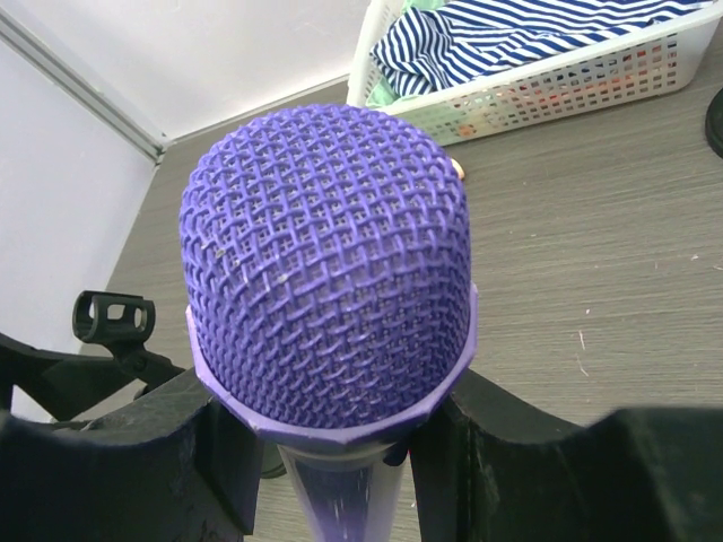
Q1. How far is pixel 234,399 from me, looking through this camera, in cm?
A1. 8.0 cm

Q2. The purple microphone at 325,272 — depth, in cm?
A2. 6.5 cm

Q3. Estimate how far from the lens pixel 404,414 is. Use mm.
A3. 79 mm

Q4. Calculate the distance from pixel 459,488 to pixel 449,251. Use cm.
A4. 3.9 cm

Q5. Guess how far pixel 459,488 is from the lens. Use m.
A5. 0.079 m

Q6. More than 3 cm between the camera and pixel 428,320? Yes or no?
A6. yes

